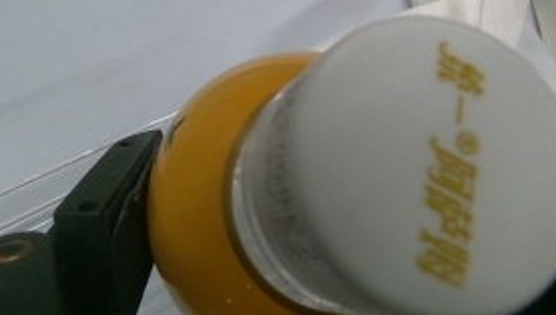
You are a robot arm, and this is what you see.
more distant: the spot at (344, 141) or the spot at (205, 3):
The spot at (205, 3)
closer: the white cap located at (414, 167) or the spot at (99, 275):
The white cap located at (414, 167)
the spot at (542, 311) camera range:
7.8 cm
